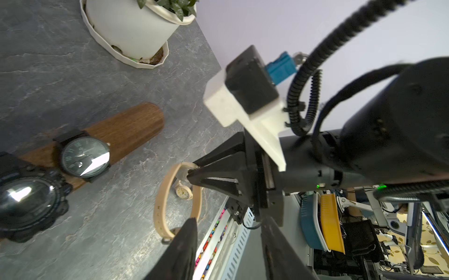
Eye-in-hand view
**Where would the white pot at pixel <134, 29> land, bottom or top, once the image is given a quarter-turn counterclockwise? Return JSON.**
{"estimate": "bottom"}

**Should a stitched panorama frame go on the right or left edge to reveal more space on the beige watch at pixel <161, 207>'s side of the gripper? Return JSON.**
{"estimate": "left"}

